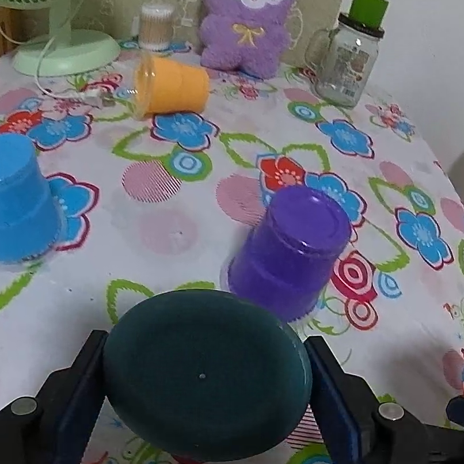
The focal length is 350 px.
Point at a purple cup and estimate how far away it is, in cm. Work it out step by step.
Location: (282, 269)
Endpoints: (253, 229), (331, 272)
Apparent size = sqrt((331 - 253)^2 + (272 - 229)^2) = 89 px
True size ≈ 5.4 cm
Distance = focal length * true size / apparent size = 350 * 5.4 / 89 = 21.2 cm
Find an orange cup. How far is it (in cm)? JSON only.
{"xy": [167, 87], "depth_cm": 34.7}
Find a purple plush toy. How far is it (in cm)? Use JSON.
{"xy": [244, 34], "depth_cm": 45.2}
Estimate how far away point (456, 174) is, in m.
0.749
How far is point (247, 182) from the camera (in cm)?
33.6
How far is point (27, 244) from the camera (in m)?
0.227
